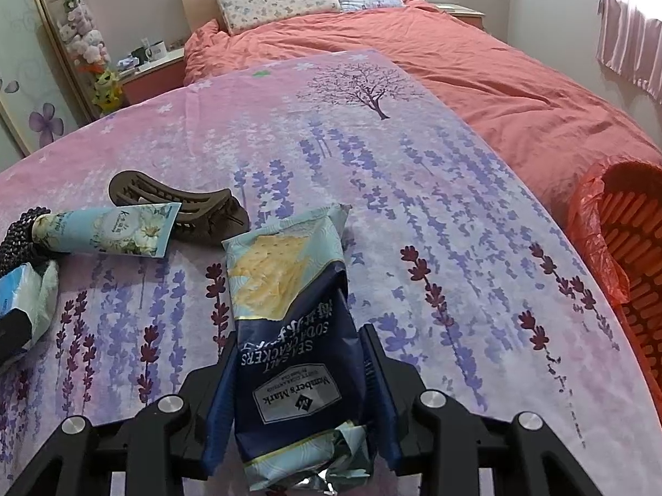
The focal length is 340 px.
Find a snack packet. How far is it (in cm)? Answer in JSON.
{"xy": [299, 389], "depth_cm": 9.7}
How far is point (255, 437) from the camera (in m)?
0.092
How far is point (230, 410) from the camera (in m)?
0.091
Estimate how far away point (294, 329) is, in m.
0.106
